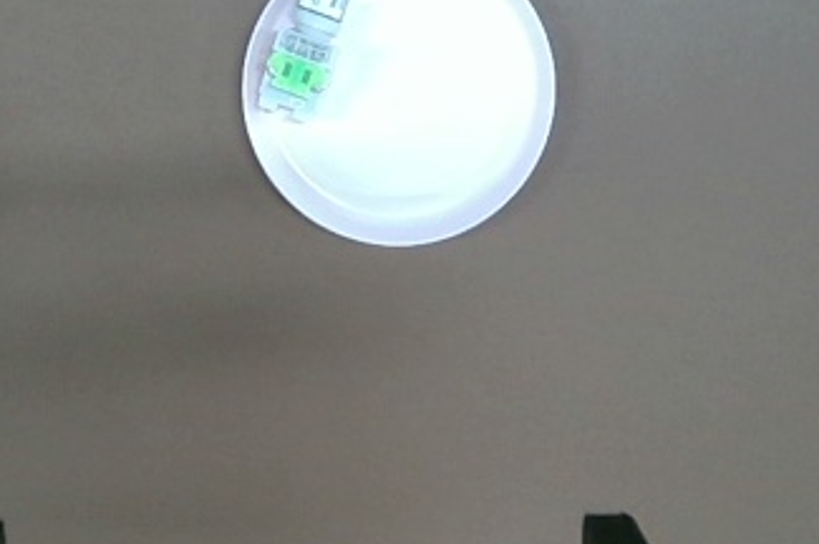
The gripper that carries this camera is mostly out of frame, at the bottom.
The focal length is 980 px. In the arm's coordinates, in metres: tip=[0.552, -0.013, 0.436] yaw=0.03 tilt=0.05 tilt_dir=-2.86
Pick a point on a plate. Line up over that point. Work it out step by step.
Plate: pixel (424, 132)
Spot straight below the gripper: (369, 186)
Error right in the picture ≈ 0.034 m
Error up in the picture ≈ 0.032 m
Picture right, in the arm's axes = (cos(yaw), sin(yaw)) = (cos(0.03), sin(0.03)) = (1.000, 0.030)
Picture up, in the arm's axes = (-sin(yaw), cos(yaw)) = (-0.030, 1.000)
Move = error right * picture right + error up * picture up = 0.034 * (1.000, 0.030) + 0.032 * (-0.030, 1.000) = (0.033, 0.033) m
New position = tip + move = (0.552, -0.013) + (0.033, 0.033) = (0.585, 0.020) m
Distance to move = sqrt(0.033^2 + 0.033^2) = 0.047 m
Lined up already (within 0.02 m)? 0.047 >= 0.02, so no
